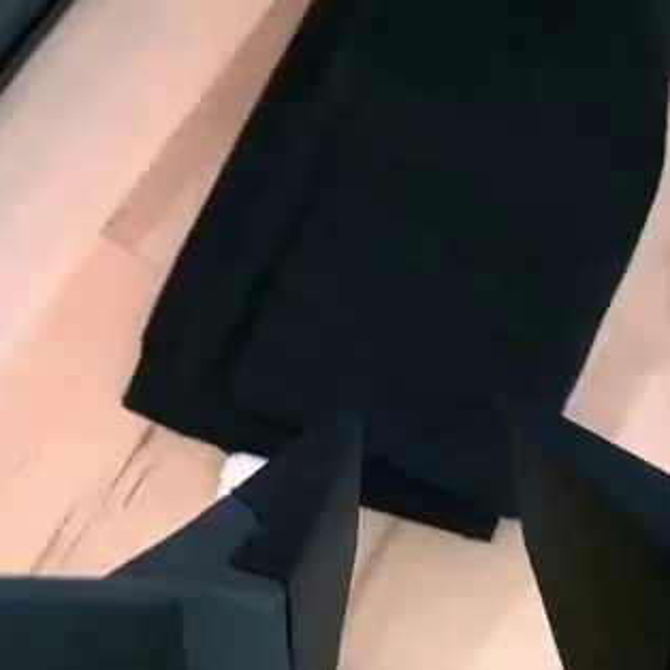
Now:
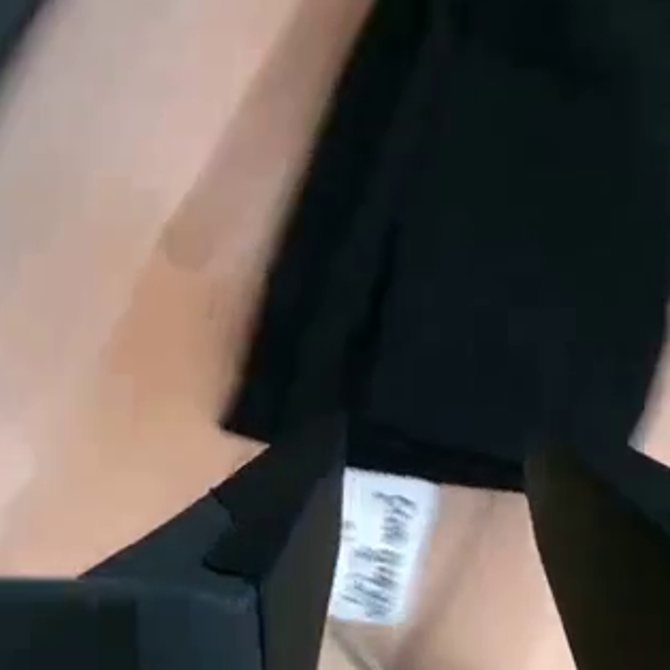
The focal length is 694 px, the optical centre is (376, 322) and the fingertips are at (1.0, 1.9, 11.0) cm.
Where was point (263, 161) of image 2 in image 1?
[200, 158]
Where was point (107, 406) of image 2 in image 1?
[34, 370]
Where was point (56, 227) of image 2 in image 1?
[22, 209]
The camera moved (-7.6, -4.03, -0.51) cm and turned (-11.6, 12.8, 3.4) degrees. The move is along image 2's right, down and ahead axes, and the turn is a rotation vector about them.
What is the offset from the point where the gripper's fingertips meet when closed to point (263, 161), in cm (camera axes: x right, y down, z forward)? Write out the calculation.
In image 1: (200, 158)
Lens distortion: small
Without the rotation = (200, 158) rotated by (11.6, -12.8, -3.4) degrees = (-16, -7)
Parallax in x = -16 - 263 = -279 px
Pixels from centre = -16 - 376 = -392 px
Depth = (focal length × move right - pixels from centre × move ahead) / parallax = (694 × (-7.6) - (-392) × (-0.51)) / (-279) = (-5274.4 - 199.92) / (-279) = -5474.32 / (-279) = 19.6 cm
Right of the camera = (x - centre x) × depth / focal length = (263 - 376) × 19.6 / 694 = -3.2 cm
Down from the camera = (y - centre y) × depth / focal length = (161 - 322) × 19.6 / 694 = -4.5 cm
From the fingertips = (right, down, depth) - fingertips = (-3.2, -4.5, 19.6) - (1.0, 1.9, 11.0) = (-4.2, -6.4, 8.6) cm
Between the fingers? no
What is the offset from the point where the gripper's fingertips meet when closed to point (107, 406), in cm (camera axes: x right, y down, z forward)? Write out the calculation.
In image 1: (34, 370)
Lens distortion: small
Without the rotation = (34, 370) rotated by (11.6, -12.8, -3.4) degrees = (-189, 254)
Parallax in x = -189 - 107 = -296 px
Pixels from centre = -189 - 376 = -565 px
Depth = (focal length × move right - pixels from centre × move ahead) / parallax = (694 × (-7.6) - (-565) × (-0.51)) / (-296) = (-5274.4 - 288.15) / (-296) = -5562.55 / (-296) = 18.8 cm
Right of the camera = (x - centre x) × depth / focal length = (107 - 376) × 18.8 / 694 = -7.3 cm
Down from the camera = (y - centre y) × depth / focal length = (406 - 322) × 18.8 / 694 = 2.3 cm
From the fingertips = (right, down, depth) - fingertips = (-7.3, 2.3, 18.8) - (1.0, 1.9, 11.0) = (-8.3, 0.4, 7.8) cm
Between the fingers? no
